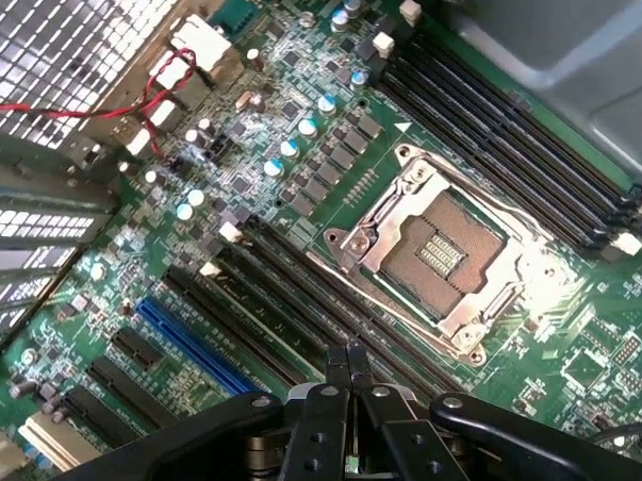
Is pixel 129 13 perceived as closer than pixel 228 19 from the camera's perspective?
Yes

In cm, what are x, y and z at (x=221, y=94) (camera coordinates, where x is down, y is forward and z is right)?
(-7.6, 21.6, -5.1)

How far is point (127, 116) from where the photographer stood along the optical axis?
201 millimetres

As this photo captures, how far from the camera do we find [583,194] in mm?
205

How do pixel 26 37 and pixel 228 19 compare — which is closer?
pixel 26 37

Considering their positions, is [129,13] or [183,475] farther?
[129,13]

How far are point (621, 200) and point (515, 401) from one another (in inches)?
4.38

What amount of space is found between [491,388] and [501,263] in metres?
0.063

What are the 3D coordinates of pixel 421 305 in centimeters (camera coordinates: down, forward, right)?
(3.3, 21.0, 5.0)

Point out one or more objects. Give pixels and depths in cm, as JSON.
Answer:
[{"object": "processor socket", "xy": [438, 252], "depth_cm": 21.0}]

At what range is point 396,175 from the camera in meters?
0.210

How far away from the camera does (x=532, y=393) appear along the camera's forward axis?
208 mm

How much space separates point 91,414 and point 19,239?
97mm

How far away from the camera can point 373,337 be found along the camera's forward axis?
211mm

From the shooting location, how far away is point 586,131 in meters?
0.205

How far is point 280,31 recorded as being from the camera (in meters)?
0.214

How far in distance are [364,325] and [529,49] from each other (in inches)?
5.95

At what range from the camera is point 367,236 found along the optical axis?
0.209m
